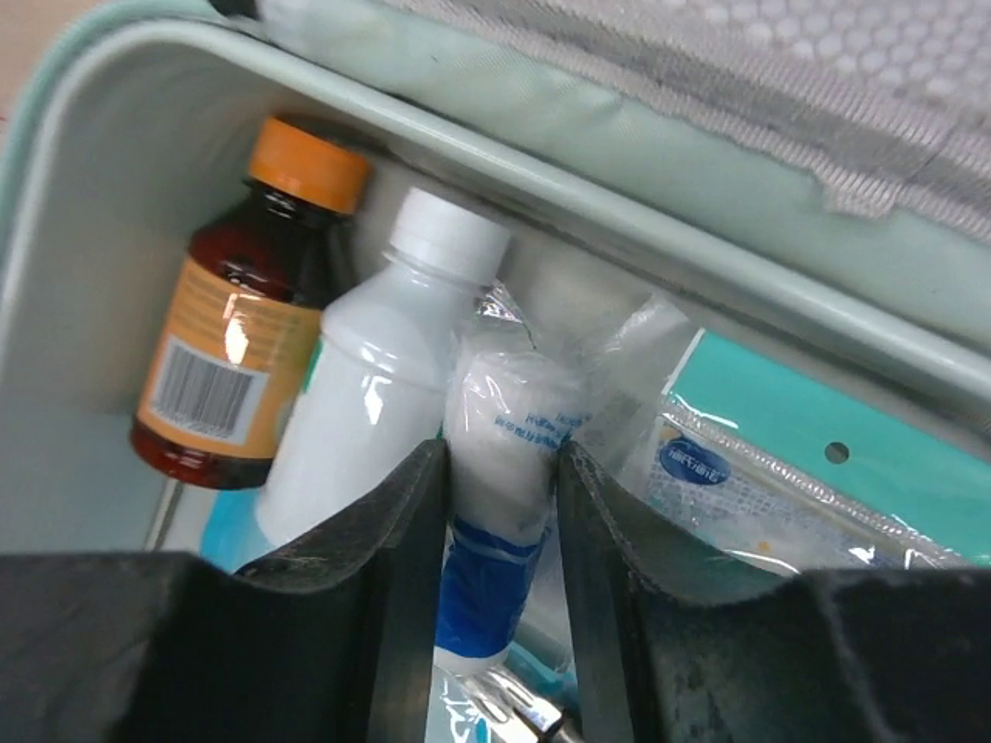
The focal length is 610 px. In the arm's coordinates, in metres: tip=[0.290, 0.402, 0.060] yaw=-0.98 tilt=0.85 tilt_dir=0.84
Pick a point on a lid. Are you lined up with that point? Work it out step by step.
Lid: at (438, 232)
Where the gripper would land if lowered straight down: (502, 454)
Gap right in the picture ≈ -0.014 m
Gap up in the picture ≈ 0.053 m
Picture right, in the arm's axes = (cos(yaw), sin(yaw)) = (cos(-0.98), sin(-0.98)) = (0.557, -0.830)
Picture up, in the arm's axes = (-sin(yaw), cos(yaw)) = (0.830, 0.557)
Move = gap right * picture right + gap up * picture up = -0.014 * (0.557, -0.830) + 0.053 * (0.830, 0.557) = (0.036, 0.041) m
Target = tip + move = (0.290, 0.402) + (0.036, 0.041) = (0.326, 0.443) m
Distance to move = sqrt(0.036^2 + 0.041^2) = 0.055 m
Lined up (within 0.02 m)? 0.055 >= 0.02, so no
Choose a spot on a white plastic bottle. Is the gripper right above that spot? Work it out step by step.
White plastic bottle: at (369, 403)
Where the gripper would land if lowered straight down: (502, 454)
Gap right in the picture ≈ -0.031 m
Gap up in the picture ≈ 0.013 m
Picture right, in the arm's axes = (cos(yaw), sin(yaw)) = (cos(-0.98), sin(-0.98)) = (0.557, -0.830)
Picture up, in the arm's axes = (-sin(yaw), cos(yaw)) = (0.830, 0.557)
Move = gap right * picture right + gap up * picture up = -0.031 * (0.557, -0.830) + 0.013 * (0.830, 0.557) = (-0.006, 0.033) m
Target = tip + move = (0.290, 0.402) + (-0.006, 0.033) = (0.284, 0.435) m
Distance to move = sqrt((-0.006)^2 + 0.033^2) = 0.034 m
Lined up (within 0.02 m)? 0.034 >= 0.02, so no
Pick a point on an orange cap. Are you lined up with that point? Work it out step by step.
Orange cap: at (294, 161)
Where the gripper would land if lowered straight down: (502, 454)
Gap right in the picture ≈ -0.052 m
Gap up in the picture ≈ 0.073 m
Picture right, in the arm's axes = (cos(yaw), sin(yaw)) = (cos(-0.98), sin(-0.98)) = (0.557, -0.830)
Picture up, in the arm's axes = (-sin(yaw), cos(yaw)) = (0.830, 0.557)
Move = gap right * picture right + gap up * picture up = -0.052 * (0.557, -0.830) + 0.073 * (0.830, 0.557) = (0.032, 0.084) m
Target = tip + move = (0.290, 0.402) + (0.032, 0.084) = (0.322, 0.486) m
Distance to move = sqrt(0.032^2 + 0.084^2) = 0.090 m
Lined up (within 0.02 m)? 0.090 >= 0.02, so no
